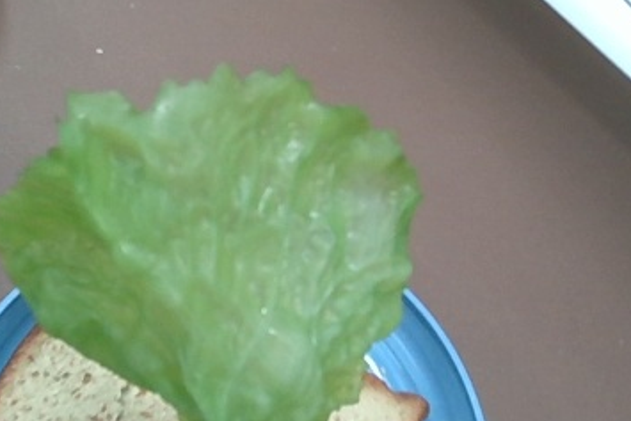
Would a 0.04 m gap between the fingers be too small for the lettuce? Write 1 for yes and 0 for no.

1

Which lateral direction should the lettuce be displaced in so that it is horizontally centred in the frame, the camera remaining stationary?

right

